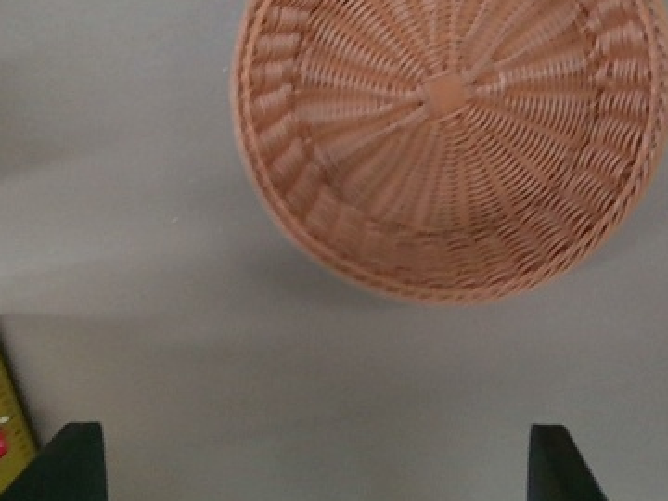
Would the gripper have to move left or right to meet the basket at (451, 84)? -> Should be right.
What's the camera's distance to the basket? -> The camera is 20.3 inches from the basket.
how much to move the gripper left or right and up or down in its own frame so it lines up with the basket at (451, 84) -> Move the gripper 2.7 inches right and 3.1 inches up.
